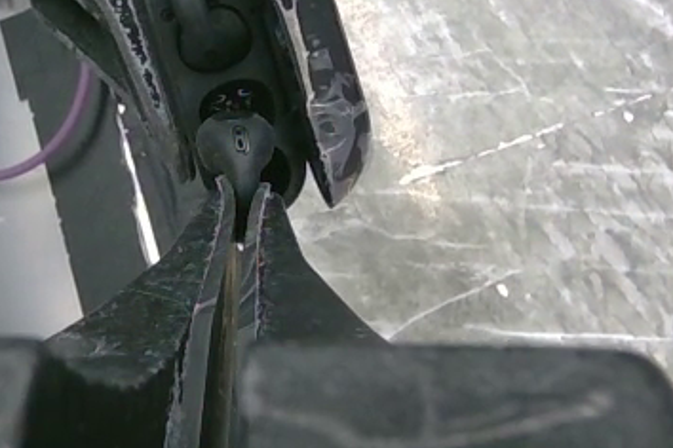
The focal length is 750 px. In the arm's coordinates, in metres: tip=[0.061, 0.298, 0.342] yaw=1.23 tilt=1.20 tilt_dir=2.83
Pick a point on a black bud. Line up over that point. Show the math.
Black bud: at (238, 149)
Spot straight below the gripper: (313, 315)
Offset right in the picture ≈ -0.003 m
Offset up in the picture ≈ 0.014 m
Picture right, in the arm's axes = (cos(yaw), sin(yaw)) = (cos(1.23), sin(1.23)) = (0.334, 0.942)
Picture up, in the arm's axes = (-sin(yaw), cos(yaw)) = (-0.942, 0.334)
Move = offset right × picture right + offset up × picture up = -0.003 × (0.334, 0.942) + 0.014 × (-0.942, 0.334) = (-0.014, 0.002) m
Goal = tip + move = (0.061, 0.298) + (-0.014, 0.002) = (0.047, 0.300) m
Distance to move = √((-0.014)² + 0.002²) = 0.014 m
Lined up before moving (within 0.02 m)? 0.014 < 0.02, so yes
